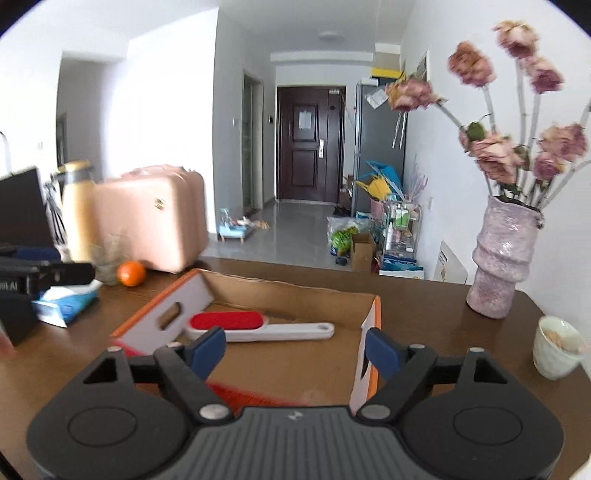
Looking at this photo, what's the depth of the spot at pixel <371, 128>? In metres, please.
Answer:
Around 2.64 metres
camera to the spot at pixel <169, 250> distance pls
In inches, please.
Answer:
Around 23 inches
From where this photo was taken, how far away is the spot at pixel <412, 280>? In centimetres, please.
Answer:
Around 63 centimetres
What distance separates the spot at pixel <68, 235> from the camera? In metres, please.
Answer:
Around 0.61 metres
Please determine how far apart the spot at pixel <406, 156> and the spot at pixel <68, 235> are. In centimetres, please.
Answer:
Around 292 centimetres
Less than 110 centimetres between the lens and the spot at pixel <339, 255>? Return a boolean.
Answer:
False
